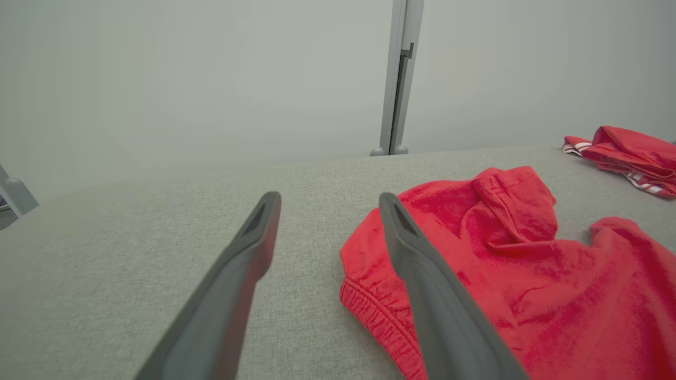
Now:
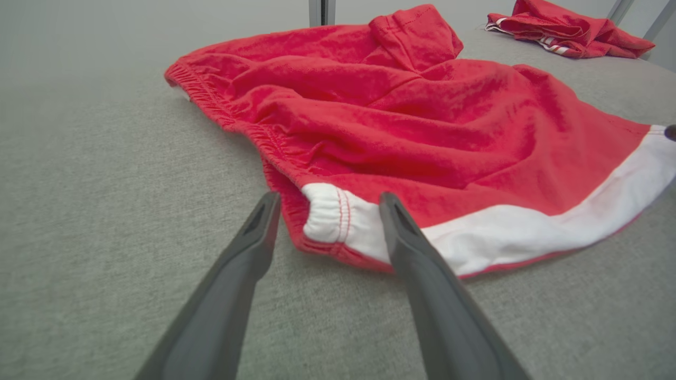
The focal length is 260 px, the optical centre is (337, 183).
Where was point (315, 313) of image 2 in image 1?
out of view
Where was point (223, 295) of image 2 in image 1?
on the gripper
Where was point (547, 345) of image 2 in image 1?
out of view
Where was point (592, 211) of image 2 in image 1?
out of view
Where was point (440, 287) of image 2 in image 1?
on the gripper
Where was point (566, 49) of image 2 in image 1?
[659, 190]
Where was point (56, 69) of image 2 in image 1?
[170, 150]
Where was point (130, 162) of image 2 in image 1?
[262, 305]
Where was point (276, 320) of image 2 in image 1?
out of view
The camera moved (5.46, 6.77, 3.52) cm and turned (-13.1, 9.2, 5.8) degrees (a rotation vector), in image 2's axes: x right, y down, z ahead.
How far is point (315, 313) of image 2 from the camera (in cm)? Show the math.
Match in image 1: out of view, so can't triangulate
Depth ~ 11.6 cm
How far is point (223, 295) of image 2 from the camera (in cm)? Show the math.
Match in image 1: it moves with the camera, so can't triangulate
Depth ~ 6.3 cm
